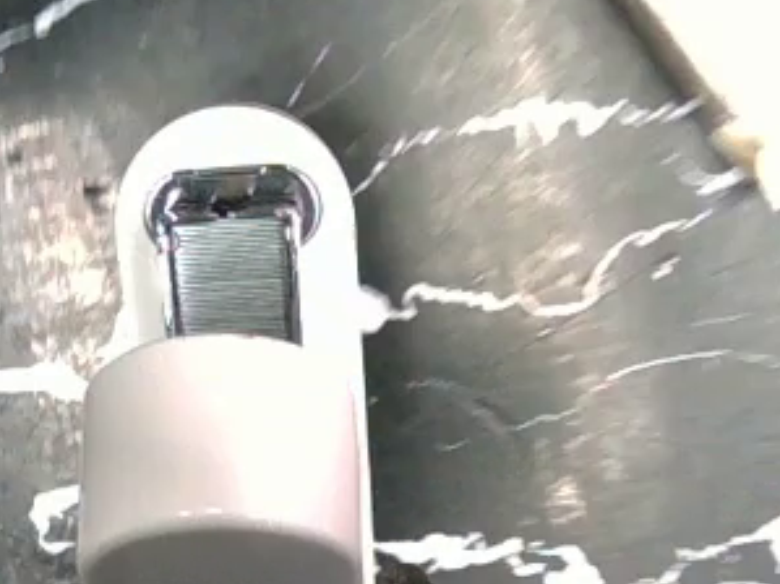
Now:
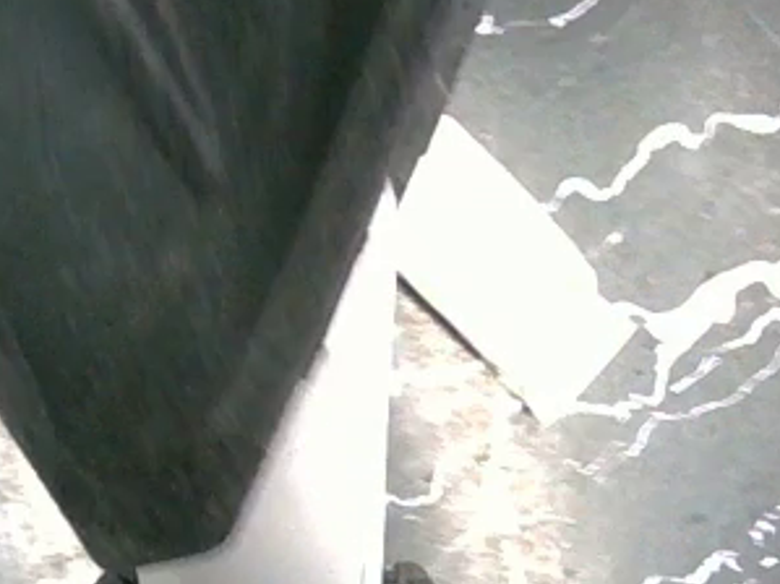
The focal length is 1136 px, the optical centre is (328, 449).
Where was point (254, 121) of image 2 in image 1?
out of view
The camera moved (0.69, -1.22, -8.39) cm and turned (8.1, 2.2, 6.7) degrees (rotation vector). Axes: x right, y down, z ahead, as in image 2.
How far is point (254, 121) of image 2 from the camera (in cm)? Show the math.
Same point in image 1: out of view, so can't triangulate
Estimated depth ≈ 7.5 cm
